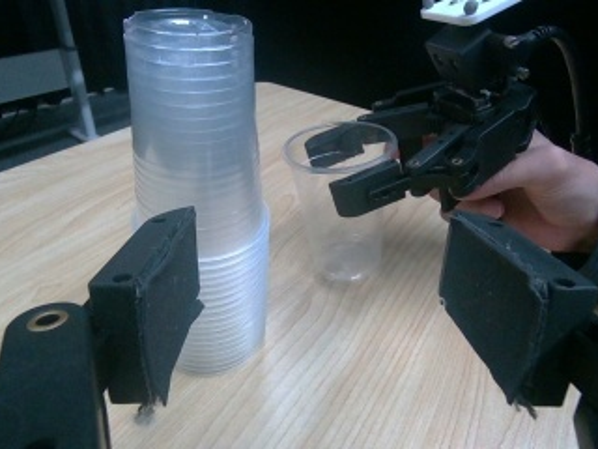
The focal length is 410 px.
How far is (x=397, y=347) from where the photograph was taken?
0.871ft

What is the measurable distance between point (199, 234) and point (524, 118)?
0.629 ft

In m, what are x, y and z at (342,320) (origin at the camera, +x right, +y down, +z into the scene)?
(0.030, 0.066, 0.279)

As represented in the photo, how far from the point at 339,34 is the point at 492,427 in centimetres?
110.8

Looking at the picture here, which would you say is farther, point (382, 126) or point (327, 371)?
point (382, 126)

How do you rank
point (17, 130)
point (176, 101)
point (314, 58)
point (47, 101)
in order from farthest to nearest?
point (47, 101) > point (17, 130) > point (314, 58) > point (176, 101)

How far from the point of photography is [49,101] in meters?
1.898

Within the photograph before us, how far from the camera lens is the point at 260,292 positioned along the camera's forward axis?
0.225 m

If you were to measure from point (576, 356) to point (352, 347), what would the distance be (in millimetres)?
199

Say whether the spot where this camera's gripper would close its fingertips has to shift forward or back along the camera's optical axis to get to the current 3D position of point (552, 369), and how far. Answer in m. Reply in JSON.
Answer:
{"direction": "back", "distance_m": 0.039}

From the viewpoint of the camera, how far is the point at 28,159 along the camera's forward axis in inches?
61.41

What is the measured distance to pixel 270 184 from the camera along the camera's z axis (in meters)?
0.421

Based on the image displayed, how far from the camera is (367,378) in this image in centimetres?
24.4

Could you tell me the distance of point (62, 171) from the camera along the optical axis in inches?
16.25

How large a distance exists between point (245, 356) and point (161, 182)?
0.125m

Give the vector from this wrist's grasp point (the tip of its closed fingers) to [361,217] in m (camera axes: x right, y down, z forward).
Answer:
(0.034, -0.012, 0.143)

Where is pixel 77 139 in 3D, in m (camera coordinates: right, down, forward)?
(-0.956, -0.367, 1.710)

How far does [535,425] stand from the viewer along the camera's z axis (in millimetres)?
228

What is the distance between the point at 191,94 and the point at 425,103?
18.3 centimetres

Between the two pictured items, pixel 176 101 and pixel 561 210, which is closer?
pixel 176 101

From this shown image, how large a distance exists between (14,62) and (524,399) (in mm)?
1787

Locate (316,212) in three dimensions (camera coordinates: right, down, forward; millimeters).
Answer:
(11, -8, 261)

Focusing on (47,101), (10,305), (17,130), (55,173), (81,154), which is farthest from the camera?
(47,101)

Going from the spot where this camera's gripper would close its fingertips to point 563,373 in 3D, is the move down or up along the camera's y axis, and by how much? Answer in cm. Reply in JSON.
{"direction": "down", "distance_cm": 1.9}

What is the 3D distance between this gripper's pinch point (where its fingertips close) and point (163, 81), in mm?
90

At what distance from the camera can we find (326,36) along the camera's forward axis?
1.166 m

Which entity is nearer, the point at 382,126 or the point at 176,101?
the point at 176,101
